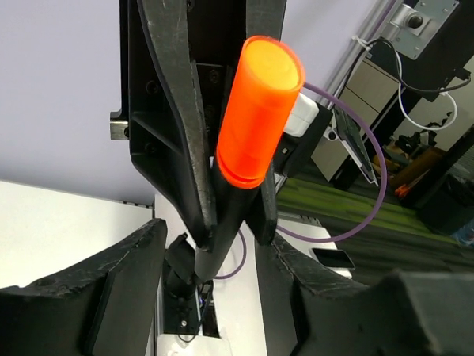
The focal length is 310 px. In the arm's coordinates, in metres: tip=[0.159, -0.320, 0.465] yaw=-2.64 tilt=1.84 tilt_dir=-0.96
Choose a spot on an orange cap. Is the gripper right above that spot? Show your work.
Orange cap: pixel (269, 79)
Going straight down, the gripper lands: below the picture
Offset right in the picture ≈ -0.011 m
Offset up in the picture ≈ -0.036 m (as if seen from straight overhead; perspective puts the point's pixel above the landing spot)
Picture right, in the arm's axes = (cos(yaw), sin(yaw)) = (cos(-2.64), sin(-2.64)) = (-0.877, -0.481)
Picture up, in the arm's axes = (-sin(yaw), cos(yaw)) = (0.481, -0.877)
Move = offset right × picture right + offset up × picture up = -0.011 × (-0.877, -0.481) + (-0.036) × (0.481, -0.877) = (-0.008, 0.037) m
Target = tip + move = (0.159, -0.320) + (-0.008, 0.037) = (0.151, -0.283) m
Length of the move = √((-0.008)² + 0.037²) = 0.038 m
Lined up (within 0.02 m)? 0.038 ≥ 0.02, so no
